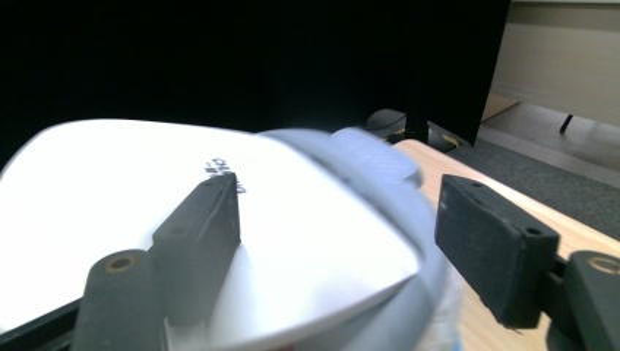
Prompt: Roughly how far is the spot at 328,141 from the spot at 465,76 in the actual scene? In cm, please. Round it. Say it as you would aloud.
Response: one hundred forty centimetres

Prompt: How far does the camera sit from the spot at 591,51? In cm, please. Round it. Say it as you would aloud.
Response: one hundred twenty-nine centimetres

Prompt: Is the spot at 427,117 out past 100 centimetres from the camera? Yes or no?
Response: yes

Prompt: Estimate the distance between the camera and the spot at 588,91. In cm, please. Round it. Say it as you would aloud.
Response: one hundred thirty-five centimetres

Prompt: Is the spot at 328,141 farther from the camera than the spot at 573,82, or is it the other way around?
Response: the spot at 573,82

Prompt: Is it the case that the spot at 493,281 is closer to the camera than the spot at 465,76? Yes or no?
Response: yes

